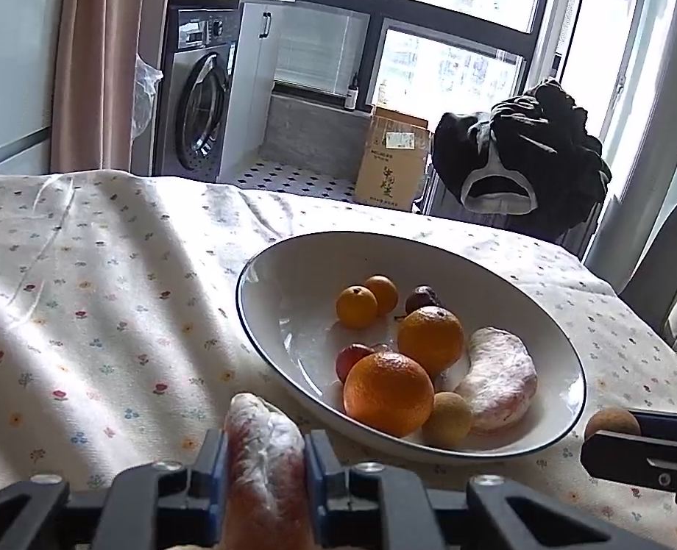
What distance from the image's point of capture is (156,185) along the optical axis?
1.500ft

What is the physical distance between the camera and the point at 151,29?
1403 millimetres

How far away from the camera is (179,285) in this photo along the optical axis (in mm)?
336

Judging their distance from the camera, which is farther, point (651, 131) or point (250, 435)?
point (651, 131)

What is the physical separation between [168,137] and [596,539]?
5.801 feet

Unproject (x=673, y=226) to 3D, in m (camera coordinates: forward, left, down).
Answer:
(1.150, -0.822, -0.129)

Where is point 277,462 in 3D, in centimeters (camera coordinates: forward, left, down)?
(12.5, 1.4, 4.5)

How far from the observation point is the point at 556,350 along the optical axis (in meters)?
0.32

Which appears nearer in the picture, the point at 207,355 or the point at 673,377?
the point at 207,355

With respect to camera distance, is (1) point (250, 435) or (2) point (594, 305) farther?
(2) point (594, 305)

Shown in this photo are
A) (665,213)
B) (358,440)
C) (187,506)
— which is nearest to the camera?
(187,506)

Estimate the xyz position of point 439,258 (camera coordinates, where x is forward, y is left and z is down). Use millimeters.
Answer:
(389, -73, -12)

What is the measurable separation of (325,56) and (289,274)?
2.71m

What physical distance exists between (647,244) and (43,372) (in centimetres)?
139.2

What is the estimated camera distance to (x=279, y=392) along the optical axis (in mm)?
276

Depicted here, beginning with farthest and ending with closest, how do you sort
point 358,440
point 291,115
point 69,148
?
point 291,115, point 69,148, point 358,440

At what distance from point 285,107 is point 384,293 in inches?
102.04

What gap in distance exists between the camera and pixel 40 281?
0.31 meters

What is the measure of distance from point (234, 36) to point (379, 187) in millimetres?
976

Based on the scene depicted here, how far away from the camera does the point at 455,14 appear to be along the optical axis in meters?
2.51

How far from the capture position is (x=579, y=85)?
191.4 centimetres

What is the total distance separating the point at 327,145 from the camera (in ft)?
9.18

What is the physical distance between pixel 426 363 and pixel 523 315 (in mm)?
94
